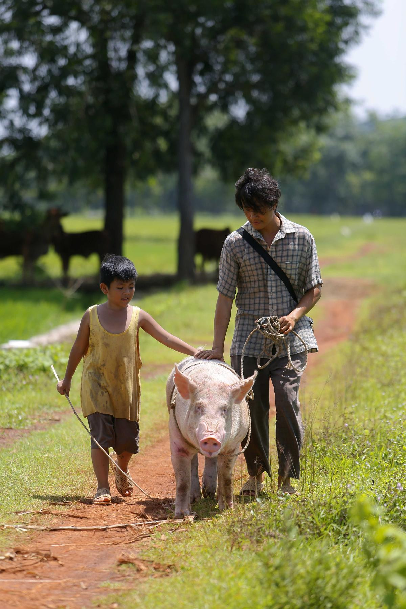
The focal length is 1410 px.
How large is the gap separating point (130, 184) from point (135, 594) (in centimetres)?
3578

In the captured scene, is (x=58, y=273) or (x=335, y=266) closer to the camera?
(x=58, y=273)

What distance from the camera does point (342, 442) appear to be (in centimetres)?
1200

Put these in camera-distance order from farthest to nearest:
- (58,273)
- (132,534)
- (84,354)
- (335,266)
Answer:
(335,266), (58,273), (84,354), (132,534)

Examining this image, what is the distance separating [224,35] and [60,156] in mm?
5799

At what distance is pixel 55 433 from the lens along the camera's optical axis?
46.2 feet

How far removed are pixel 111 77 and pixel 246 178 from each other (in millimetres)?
24476

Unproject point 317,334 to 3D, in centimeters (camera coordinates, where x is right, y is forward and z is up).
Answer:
(222, 2714, -57)

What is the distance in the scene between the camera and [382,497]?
29.9 ft

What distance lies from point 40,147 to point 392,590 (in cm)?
2903

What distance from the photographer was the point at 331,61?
124 ft

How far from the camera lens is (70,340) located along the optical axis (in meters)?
23.6

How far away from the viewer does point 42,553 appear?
8156mm

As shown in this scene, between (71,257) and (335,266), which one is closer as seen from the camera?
(71,257)

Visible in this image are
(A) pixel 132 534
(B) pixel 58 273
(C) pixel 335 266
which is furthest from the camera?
(C) pixel 335 266

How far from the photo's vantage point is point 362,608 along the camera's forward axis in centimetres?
666

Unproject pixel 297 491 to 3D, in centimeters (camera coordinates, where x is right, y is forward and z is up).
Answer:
(68, 1006, -133)

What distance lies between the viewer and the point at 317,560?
690cm

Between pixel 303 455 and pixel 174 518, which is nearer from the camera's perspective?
pixel 174 518

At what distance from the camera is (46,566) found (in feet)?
25.8

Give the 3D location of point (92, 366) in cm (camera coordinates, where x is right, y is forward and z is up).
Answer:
(-82, 1042, -46)

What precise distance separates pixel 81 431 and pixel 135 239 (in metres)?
57.6

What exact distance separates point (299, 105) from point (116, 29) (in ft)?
24.4
